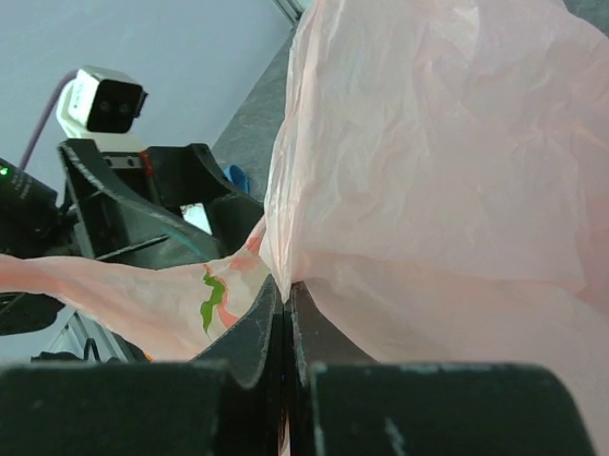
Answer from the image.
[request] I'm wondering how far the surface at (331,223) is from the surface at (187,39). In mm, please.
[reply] 763 mm
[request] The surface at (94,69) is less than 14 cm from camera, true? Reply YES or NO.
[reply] NO
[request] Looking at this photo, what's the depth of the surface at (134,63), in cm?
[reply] 75.8 cm
